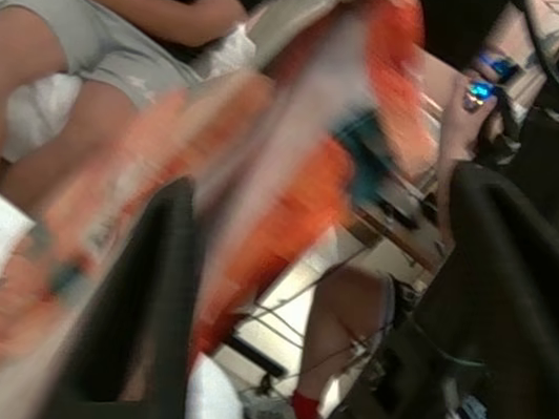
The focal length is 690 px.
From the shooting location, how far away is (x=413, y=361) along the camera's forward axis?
0.52 meters

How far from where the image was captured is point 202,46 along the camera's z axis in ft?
4.93

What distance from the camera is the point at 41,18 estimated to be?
4.197 feet

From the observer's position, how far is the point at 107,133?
4.284 ft

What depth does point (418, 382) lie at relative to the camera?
0.51m

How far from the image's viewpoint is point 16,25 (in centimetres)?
124.5

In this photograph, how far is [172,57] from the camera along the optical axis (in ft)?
4.89

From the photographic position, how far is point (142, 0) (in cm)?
143.3

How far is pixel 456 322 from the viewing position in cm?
49.1
